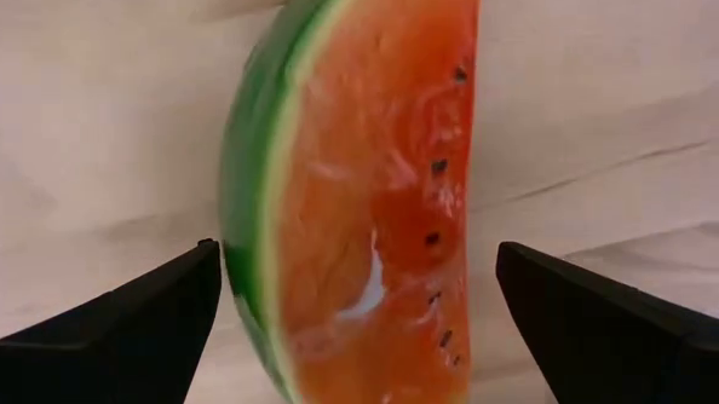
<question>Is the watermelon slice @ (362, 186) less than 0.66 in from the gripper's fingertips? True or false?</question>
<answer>false</answer>
